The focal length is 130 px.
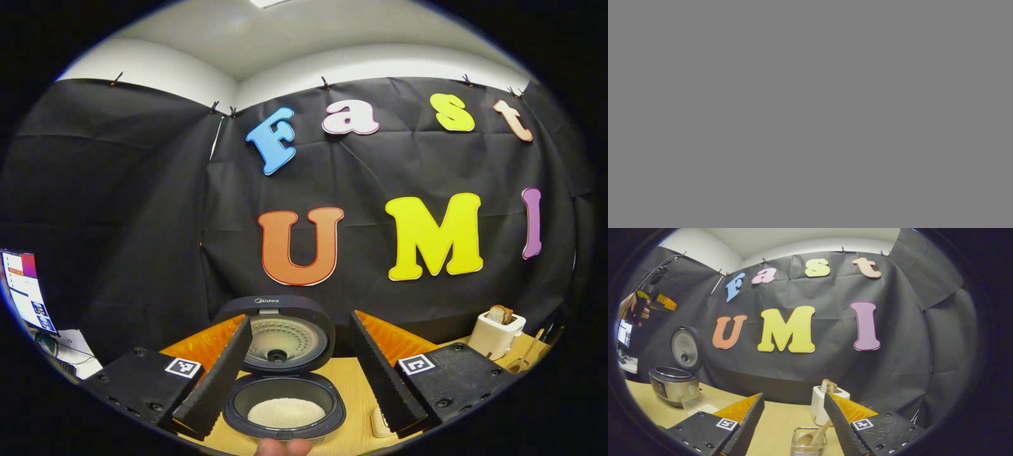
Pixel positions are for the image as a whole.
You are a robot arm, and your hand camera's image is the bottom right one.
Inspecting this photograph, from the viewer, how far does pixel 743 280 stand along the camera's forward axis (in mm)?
983

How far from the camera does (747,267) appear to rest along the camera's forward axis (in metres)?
1.056

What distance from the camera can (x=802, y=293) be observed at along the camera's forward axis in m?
0.799

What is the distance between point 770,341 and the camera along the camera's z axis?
737mm

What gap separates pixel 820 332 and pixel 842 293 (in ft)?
1.067

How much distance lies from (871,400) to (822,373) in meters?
0.356

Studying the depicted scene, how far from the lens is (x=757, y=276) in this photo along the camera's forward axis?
0.961 meters

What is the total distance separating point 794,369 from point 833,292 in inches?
23.50

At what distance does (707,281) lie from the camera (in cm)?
90.1

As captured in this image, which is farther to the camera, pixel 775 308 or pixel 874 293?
pixel 775 308

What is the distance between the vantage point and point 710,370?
75.1cm

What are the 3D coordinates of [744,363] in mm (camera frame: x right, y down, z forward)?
(-427, 156, 722)

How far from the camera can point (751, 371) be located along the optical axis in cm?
70.0

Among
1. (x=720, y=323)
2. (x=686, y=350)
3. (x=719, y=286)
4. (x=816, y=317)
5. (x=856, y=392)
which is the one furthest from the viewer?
(x=719, y=286)

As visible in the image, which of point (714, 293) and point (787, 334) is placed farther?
point (714, 293)

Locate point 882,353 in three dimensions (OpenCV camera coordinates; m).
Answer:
(0.404, 0.065, 0.614)

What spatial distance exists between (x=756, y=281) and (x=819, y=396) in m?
1.140

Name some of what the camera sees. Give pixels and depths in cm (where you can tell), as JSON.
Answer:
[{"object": "wooden table", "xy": [775, 425], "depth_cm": 39.2}, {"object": "metal wire chopstick holder", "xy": [807, 450]}, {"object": "white toaster", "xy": [820, 408], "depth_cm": 41.3}, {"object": "cooker", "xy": [673, 385]}, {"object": "clear container", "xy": [698, 405]}]
